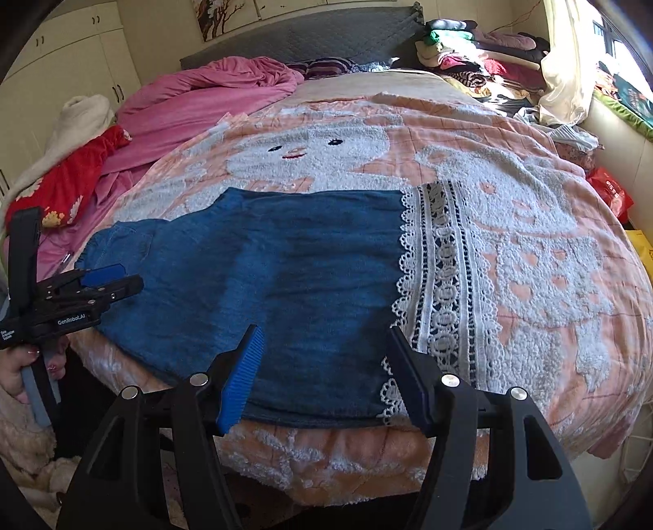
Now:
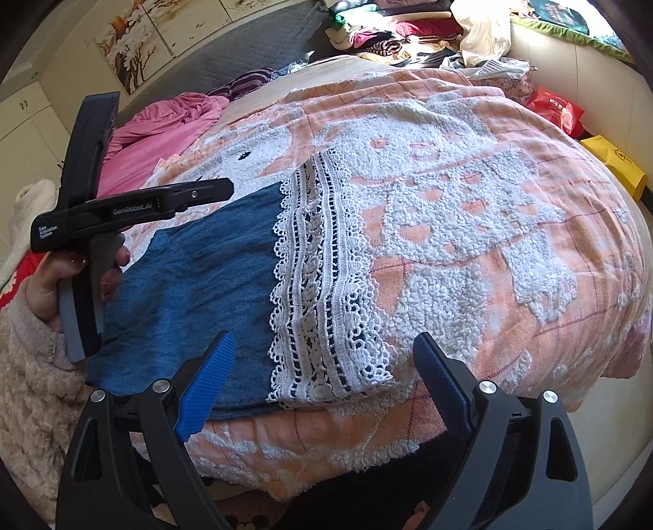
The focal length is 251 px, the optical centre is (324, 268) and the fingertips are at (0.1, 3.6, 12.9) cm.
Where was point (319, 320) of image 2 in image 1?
[460, 345]
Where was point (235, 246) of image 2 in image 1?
[350, 243]
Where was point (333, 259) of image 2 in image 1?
[468, 295]
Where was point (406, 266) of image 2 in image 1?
[514, 319]
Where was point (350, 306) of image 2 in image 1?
[491, 340]
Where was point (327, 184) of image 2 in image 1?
[455, 215]
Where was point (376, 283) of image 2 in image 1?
[496, 327]
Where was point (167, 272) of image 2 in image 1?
[244, 240]
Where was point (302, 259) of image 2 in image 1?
[432, 282]
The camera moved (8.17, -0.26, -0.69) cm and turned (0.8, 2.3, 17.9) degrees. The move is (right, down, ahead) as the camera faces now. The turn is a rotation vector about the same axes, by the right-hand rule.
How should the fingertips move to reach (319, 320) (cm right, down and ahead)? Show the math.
Match in image 1: (460, 345)
Lens distortion: too large to triangulate
Depth ≈ 12.4 cm
Right of the camera = (x - centre x) * depth / focal length = (319 - 324) * 12.4 / 251 = -0.2 cm
Down from the camera = (y - centre y) * depth / focal length = (320 - 268) * 12.4 / 251 = 2.6 cm
From the fingertips = (right, down, depth) - fingertips = (-0.2, 2.6, 12.4) - (0.1, 3.6, 12.9) = (-0.3, -1.0, -0.5) cm
Between the fingers? maybe
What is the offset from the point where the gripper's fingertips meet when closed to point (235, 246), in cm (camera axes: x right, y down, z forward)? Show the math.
Match in image 1: (350, 243)
Lens distortion: small
Corrected for the turn = (350, 243) rotated by (-0.8, -2.3, -17.9) degrees = (332, 241)
Shift in x = 332 - 235 = 97 px
Pixels from centre = 332 - 324 = 8 px
Depth = (focal length * move right - pixels from centre * move ahead) / shift = (251 * 8.17 - 8 * (-0.69)) / 97 = (2050.67 - (-5.52)) / 97 = 2056.19 / 97 = 21.2 cm
Right of the camera ≈ -7.8 cm
Down from the camera ≈ -2.0 cm
From the fingertips = (right, down, depth) - fingertips = (-7.8, -2.0, 21.2) - (0.1, 3.6, 12.9) = (-7.9, -5.6, 8.3) cm
Between the fingers? no
